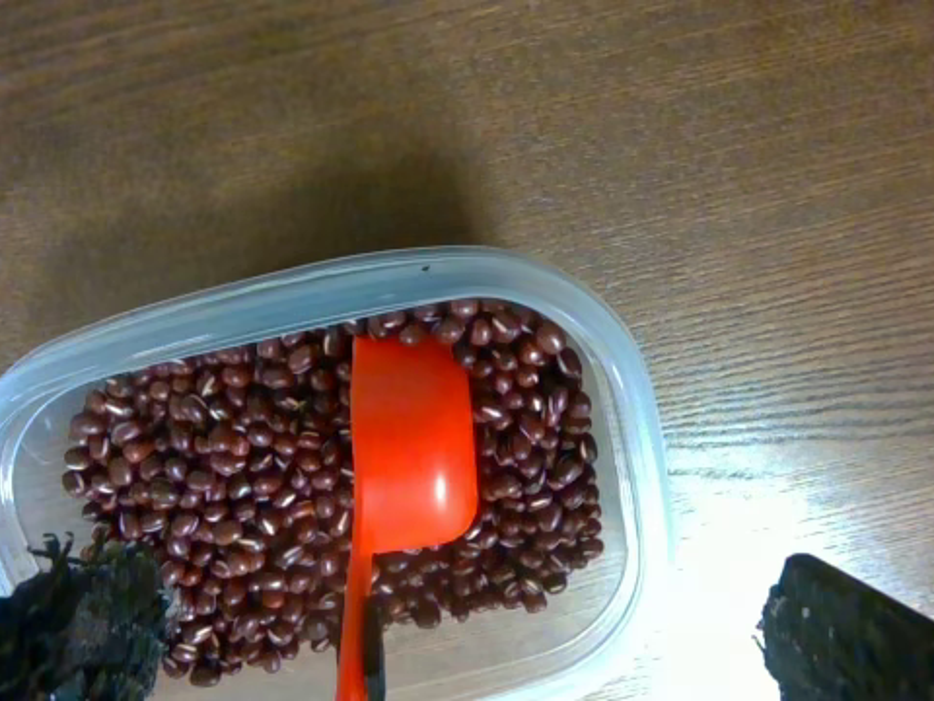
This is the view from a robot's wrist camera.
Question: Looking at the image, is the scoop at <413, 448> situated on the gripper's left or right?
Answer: It's left for the scoop at <413, 448>.

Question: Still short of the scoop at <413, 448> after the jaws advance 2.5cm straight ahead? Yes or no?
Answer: yes

